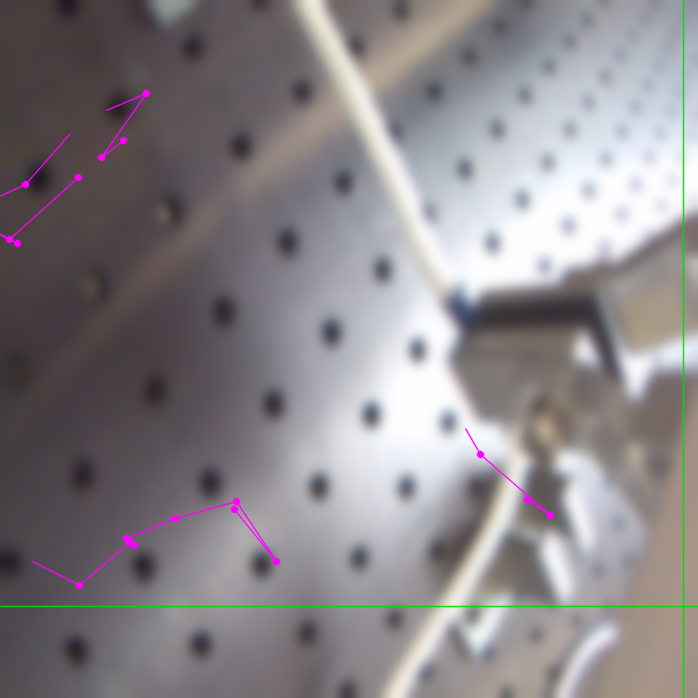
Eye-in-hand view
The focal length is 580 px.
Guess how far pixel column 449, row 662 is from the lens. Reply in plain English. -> It's 203 millimeters away.
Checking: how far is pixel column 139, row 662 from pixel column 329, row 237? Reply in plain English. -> Approximately 105 millimeters.
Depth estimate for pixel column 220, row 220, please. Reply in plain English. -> 147 millimeters from the camera.
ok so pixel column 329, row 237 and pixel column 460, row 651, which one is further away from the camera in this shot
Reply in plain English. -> pixel column 460, row 651
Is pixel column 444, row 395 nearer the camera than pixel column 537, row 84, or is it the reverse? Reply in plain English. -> It looks like pixel column 444, row 395 is nearer.
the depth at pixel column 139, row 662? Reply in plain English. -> It's about 135 millimeters away.
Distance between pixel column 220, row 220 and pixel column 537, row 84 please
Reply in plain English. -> roughly 151 millimeters
